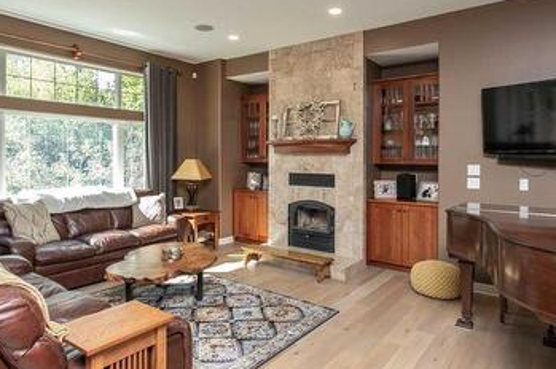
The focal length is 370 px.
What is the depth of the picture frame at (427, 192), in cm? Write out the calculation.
Endpoints: (416, 191), (439, 191)
True size ≈ 26.4 cm
Size in the image = 439 - 416 = 23 px
Distance from the camera = focal length * true size / size in the image = 370 * 26.4 / 23 = 424.7 cm
